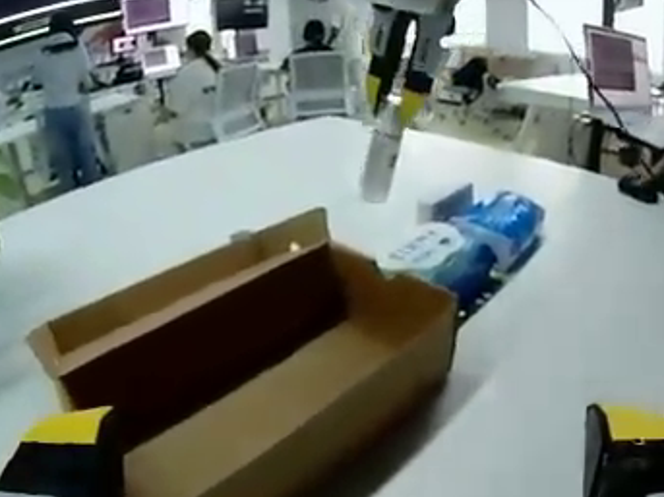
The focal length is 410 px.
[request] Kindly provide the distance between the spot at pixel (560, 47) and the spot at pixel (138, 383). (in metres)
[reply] 5.50 metres.
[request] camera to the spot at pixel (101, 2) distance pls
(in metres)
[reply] 4.82 metres.
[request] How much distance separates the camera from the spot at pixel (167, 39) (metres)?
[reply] 3.12 metres.
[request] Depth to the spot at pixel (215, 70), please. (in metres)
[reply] 2.47 metres.
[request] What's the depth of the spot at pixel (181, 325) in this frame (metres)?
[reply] 0.32 metres.
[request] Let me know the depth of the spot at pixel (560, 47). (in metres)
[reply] 4.09 metres.
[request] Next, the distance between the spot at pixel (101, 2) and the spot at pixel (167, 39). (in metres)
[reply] 3.37 metres.
